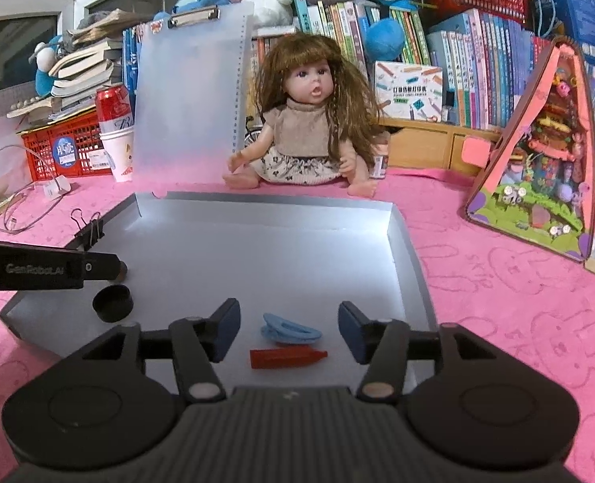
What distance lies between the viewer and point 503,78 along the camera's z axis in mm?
391

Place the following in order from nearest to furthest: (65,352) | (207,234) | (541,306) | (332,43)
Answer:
(65,352) → (541,306) → (207,234) → (332,43)

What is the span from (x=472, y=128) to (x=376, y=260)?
36.9 centimetres

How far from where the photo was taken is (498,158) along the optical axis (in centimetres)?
27.4

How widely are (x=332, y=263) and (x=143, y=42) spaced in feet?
1.741

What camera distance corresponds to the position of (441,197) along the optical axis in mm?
391

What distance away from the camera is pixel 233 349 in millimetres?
179

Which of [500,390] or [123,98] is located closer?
[500,390]

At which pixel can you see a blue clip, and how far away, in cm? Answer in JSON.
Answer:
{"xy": [290, 332], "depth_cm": 18.1}

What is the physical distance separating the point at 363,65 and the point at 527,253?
0.385 meters

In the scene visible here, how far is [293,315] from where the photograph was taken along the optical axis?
20.6cm

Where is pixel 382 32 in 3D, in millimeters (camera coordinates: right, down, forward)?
(140, -338, 379)

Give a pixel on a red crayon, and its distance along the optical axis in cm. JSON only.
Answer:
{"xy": [288, 357], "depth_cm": 16.8}

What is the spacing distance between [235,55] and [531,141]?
0.439m

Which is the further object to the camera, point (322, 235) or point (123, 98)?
point (123, 98)

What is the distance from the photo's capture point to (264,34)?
408 mm

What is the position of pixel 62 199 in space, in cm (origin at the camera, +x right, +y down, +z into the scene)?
(-43.5, -7.5, 42.0)

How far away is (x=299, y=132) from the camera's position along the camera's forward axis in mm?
408

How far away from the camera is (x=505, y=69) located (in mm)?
381
